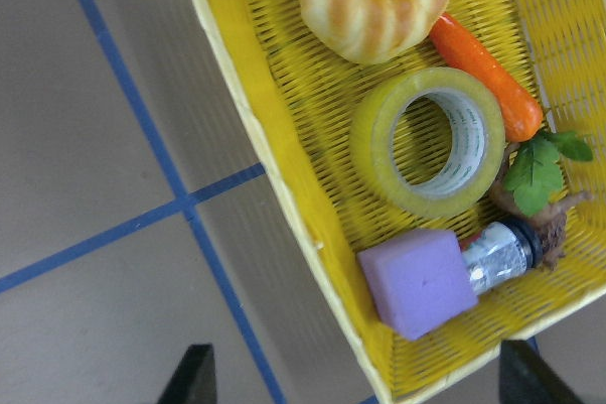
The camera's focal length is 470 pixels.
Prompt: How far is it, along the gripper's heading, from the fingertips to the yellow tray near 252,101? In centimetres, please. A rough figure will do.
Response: 11 cm

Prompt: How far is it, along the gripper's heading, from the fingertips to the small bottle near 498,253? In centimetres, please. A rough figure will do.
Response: 19 cm

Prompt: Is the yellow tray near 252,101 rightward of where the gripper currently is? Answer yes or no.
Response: No

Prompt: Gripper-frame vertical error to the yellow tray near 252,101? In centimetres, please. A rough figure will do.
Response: Up 9 cm

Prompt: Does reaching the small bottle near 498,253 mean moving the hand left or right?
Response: Right

